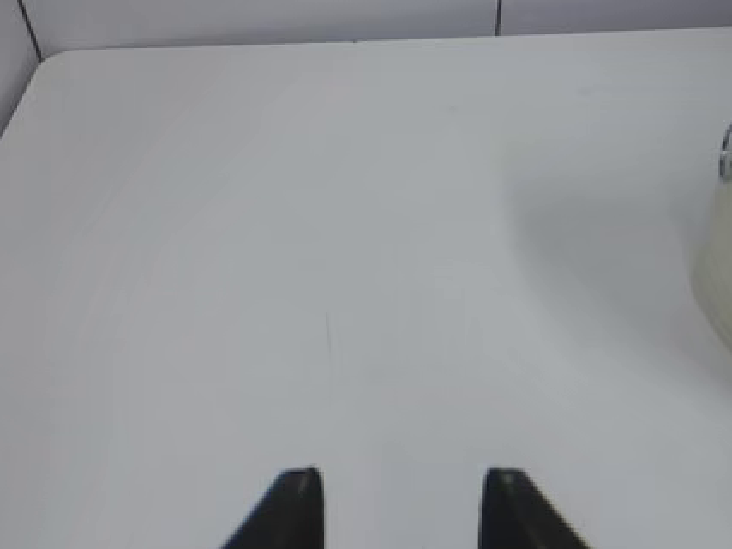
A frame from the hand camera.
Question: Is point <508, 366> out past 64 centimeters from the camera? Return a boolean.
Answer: false

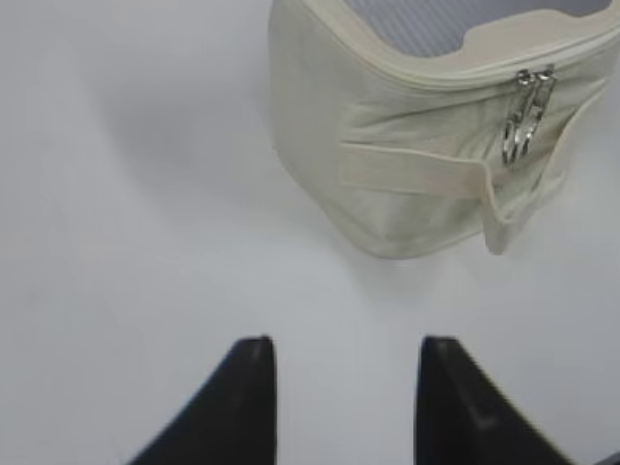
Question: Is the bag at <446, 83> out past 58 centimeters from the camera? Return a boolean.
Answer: false

